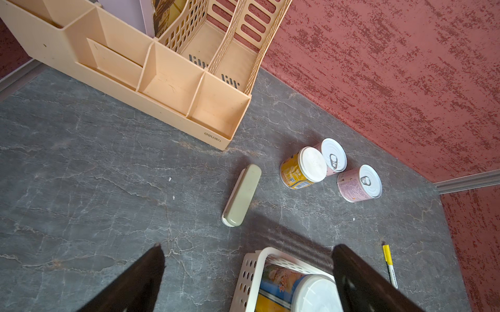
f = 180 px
- Aligning with the basket at (155, 74). Lateral correction? Vertical correction? Tell me briefly.
- Just 6.3 inches left and 2.7 inches up.
- Please say if the white-lidded can at (358, 182) is on the left or right of the tool. Tell me briefly.
- The white-lidded can at (358, 182)? right.
- What's the remaining forward stroke to the basket at (155, 74)? Tell me briefly.
- 10.6 inches forward.
- Measured only along the gripper's pointing direction, how far away from the fingertips is the white-lidded can at (358, 182)? Tell me briefly.
- Close to 10.6 inches.
